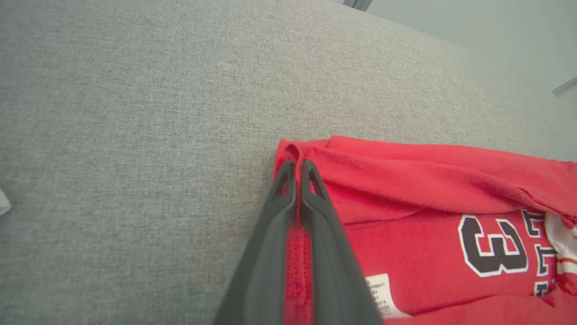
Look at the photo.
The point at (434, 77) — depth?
259 millimetres
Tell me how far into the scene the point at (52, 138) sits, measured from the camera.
109 millimetres
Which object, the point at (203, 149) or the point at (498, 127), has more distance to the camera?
the point at (498, 127)
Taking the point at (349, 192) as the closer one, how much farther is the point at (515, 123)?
137 millimetres
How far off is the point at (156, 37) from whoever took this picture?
159 millimetres
